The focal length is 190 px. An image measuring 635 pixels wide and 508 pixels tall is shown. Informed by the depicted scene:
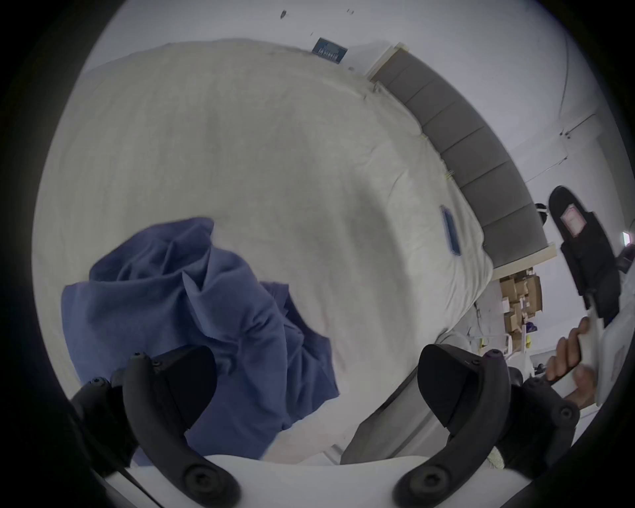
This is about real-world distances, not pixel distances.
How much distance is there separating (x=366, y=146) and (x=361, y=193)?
14.9 centimetres

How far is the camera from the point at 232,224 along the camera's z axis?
0.607ft

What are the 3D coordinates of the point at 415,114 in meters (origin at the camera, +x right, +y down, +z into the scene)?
(0.425, -0.610, 0.595)

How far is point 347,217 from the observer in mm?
271

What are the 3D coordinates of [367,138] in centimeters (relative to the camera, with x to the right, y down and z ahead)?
(11.5, -27.2, 37.6)

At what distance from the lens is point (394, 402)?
9.64 inches

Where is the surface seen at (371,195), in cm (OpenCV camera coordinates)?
(9.6, -10.5, 31.6)

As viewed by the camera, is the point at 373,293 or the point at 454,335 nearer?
the point at 373,293

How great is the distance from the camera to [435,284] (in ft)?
1.142

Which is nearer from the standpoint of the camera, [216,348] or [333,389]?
[216,348]

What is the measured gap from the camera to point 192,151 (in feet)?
0.583

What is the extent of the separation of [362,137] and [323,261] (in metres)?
0.325

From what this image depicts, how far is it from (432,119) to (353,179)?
0.636 meters

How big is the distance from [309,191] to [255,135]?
0.403ft

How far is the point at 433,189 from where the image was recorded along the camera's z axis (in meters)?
0.467

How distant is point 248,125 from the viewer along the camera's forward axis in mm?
229

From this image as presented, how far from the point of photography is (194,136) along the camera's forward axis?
0.183 metres

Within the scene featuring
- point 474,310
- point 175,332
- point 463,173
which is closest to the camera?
point 175,332

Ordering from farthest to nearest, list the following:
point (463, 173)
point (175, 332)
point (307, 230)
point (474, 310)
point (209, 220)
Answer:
1. point (474, 310)
2. point (463, 173)
3. point (307, 230)
4. point (209, 220)
5. point (175, 332)

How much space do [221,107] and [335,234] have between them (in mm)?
279

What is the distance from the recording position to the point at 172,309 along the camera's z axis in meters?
0.126

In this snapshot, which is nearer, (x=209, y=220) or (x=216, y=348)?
(x=216, y=348)

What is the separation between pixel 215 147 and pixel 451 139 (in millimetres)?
779
